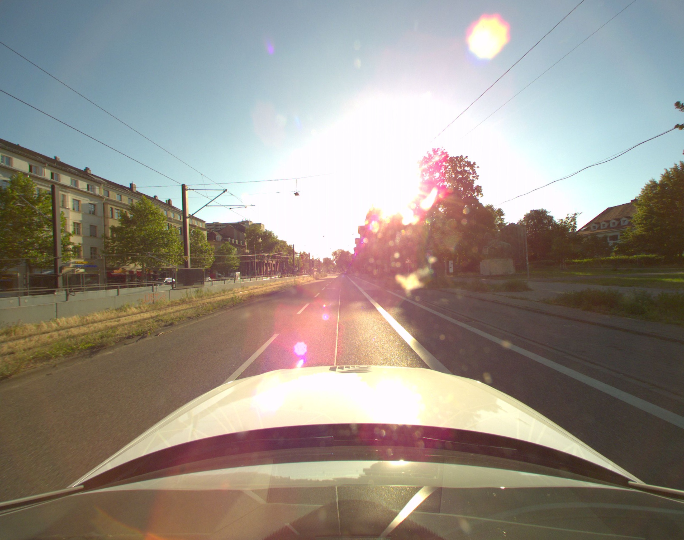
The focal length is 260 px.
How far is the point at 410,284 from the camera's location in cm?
2043

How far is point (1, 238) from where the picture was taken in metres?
23.6

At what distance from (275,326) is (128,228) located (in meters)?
46.6

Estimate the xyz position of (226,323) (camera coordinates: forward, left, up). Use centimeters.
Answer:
(779, 367, -166)

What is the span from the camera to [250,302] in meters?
12.8

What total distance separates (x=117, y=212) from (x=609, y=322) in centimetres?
5414

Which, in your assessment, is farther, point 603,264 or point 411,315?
point 603,264

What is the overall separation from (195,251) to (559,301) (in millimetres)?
59702

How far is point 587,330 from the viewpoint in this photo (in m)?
5.66

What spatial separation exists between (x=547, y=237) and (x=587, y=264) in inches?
445

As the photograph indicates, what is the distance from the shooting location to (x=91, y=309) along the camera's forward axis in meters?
9.67

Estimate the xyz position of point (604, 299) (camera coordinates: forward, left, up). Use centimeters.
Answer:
(777, -783, -93)

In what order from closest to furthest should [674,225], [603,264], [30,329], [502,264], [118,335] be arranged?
[118,335], [30,329], [502,264], [674,225], [603,264]

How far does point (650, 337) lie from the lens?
4.97 metres

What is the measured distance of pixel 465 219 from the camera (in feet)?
109

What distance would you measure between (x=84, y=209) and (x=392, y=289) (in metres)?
48.5

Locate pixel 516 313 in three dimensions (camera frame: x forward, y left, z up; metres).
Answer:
(8.12, -5.37, -1.40)

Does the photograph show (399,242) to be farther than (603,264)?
No

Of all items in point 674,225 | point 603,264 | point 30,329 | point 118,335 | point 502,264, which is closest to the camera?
point 118,335

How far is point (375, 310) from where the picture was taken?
9.78m

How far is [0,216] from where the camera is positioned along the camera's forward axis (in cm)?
2628

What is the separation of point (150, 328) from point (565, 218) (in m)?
70.3

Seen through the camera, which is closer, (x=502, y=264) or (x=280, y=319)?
(x=280, y=319)
